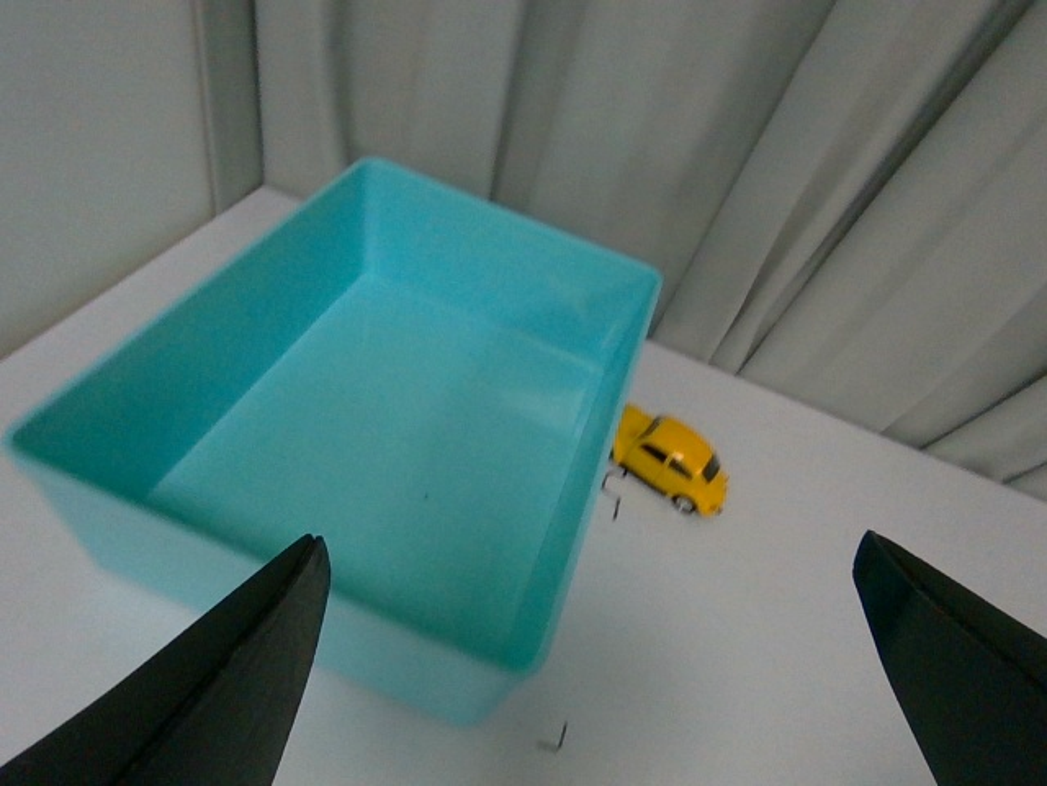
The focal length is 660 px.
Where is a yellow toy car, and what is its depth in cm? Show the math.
Pixel: (660, 449)
Edge pixels: (652, 486), (692, 432)
Apparent span = sqrt((692 - 652)**2 + (486 - 432)**2) = 67 px
Physical span ~ 4.7 cm
Depth = focal length * physical span / apparent span = 660 * 4.7 / 67 = 46.3 cm
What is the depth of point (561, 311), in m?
0.518
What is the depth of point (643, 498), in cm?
46.4
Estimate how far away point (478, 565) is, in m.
0.394
